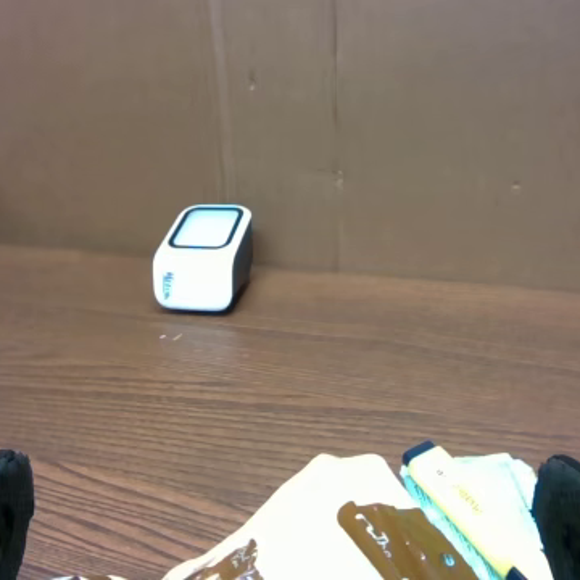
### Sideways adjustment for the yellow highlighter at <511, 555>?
4.3 in right

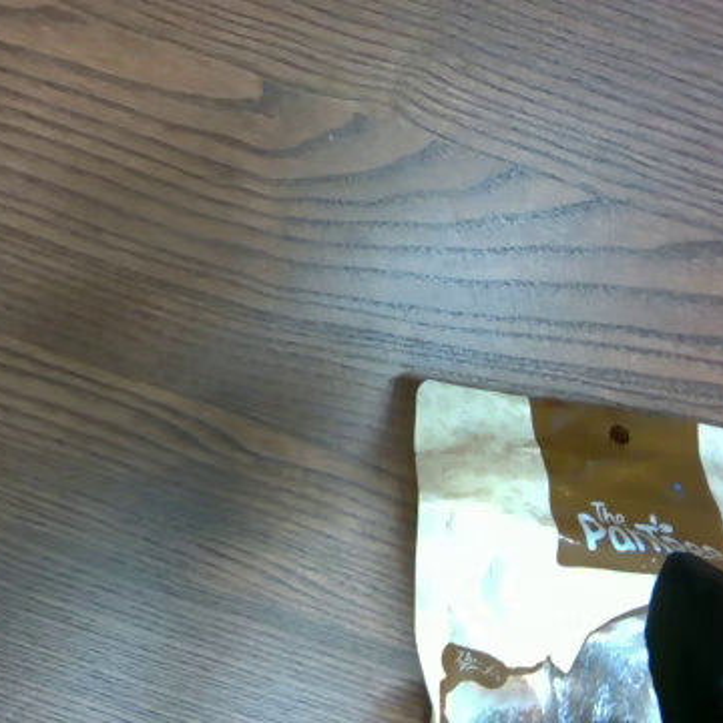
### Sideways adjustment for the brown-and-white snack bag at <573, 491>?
4.5 in right

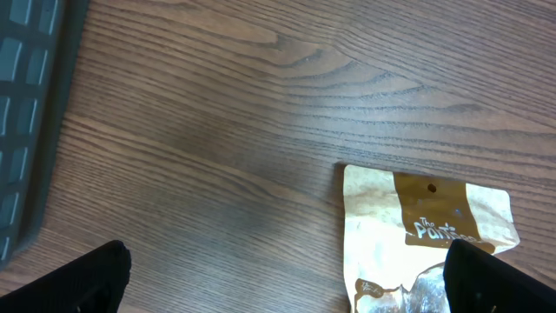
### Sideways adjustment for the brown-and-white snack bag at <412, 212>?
4.5 in right

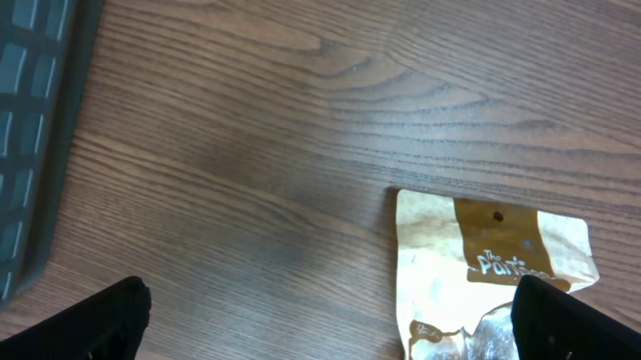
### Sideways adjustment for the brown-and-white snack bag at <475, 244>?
4.5 in right

